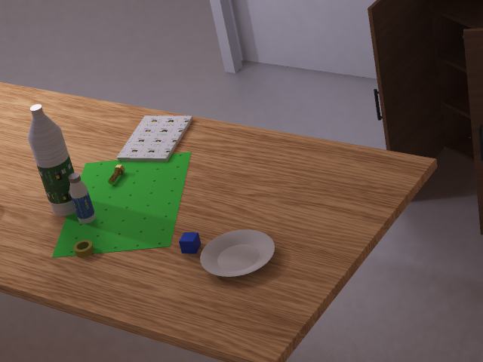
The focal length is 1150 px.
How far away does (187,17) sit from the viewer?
547.6cm

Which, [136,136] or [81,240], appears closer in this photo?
[81,240]

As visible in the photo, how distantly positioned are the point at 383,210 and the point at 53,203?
870 mm

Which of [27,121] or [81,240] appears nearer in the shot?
[81,240]

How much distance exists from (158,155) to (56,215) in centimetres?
33.4

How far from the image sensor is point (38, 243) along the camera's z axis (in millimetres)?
2977

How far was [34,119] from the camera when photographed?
9.620 feet

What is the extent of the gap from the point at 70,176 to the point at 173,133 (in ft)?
1.42

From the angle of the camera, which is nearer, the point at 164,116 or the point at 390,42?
the point at 164,116

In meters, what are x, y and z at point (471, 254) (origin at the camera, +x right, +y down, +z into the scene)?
(0.724, 0.232, 3.634)

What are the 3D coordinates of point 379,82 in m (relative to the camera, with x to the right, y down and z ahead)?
(0.441, -0.314, 3.676)

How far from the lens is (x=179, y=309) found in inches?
104.32

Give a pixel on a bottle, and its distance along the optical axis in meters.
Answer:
(51, 161), 2.966 meters

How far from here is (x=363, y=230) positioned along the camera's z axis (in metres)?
2.77

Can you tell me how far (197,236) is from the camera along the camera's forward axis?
110.93 inches

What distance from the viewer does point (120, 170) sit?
124.79 inches

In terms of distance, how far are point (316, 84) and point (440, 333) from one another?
161.4cm

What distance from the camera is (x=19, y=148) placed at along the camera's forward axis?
11.190ft
